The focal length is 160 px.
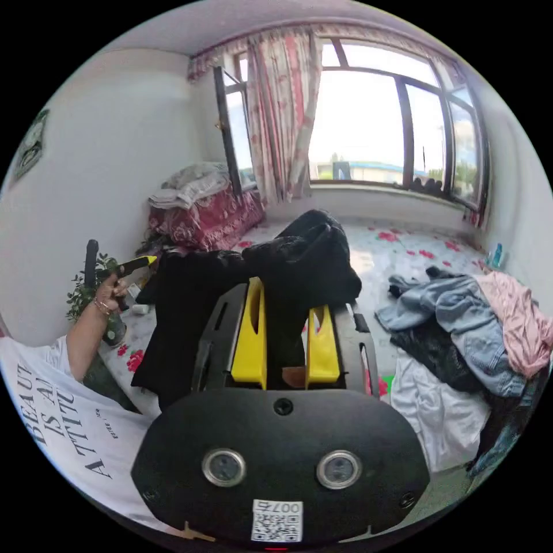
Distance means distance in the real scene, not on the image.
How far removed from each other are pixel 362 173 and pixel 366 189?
1.143 ft

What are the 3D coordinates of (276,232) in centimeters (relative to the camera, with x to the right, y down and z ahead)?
(-1.7, -60.5, 190.9)

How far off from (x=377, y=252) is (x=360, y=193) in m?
0.97

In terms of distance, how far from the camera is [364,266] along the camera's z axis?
1.21 meters

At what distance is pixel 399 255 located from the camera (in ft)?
4.14

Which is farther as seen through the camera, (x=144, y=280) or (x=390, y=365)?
(x=144, y=280)

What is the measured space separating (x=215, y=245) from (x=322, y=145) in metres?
1.94

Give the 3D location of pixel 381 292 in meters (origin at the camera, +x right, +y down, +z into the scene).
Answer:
(0.701, 0.068, 0.957)

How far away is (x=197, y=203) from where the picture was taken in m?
1.36

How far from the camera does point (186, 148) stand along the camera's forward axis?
1507 mm

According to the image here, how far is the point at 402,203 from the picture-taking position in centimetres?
161.6

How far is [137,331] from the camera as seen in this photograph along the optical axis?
36.41 inches

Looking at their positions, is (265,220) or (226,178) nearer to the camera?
(226,178)

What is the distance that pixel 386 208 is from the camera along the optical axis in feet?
5.74

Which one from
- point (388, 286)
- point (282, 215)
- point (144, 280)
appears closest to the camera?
point (388, 286)

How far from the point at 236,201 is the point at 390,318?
78.38 inches

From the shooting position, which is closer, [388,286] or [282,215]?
[388,286]

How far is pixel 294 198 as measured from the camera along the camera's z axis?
2003 mm

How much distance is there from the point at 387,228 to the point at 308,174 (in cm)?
123.9

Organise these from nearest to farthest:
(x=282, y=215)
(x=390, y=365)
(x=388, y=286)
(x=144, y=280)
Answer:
(x=390, y=365) → (x=388, y=286) → (x=144, y=280) → (x=282, y=215)

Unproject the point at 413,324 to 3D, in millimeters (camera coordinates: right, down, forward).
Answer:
(728, 223, 664)

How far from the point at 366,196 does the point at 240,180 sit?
1.63 metres

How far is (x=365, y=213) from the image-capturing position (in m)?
1.90
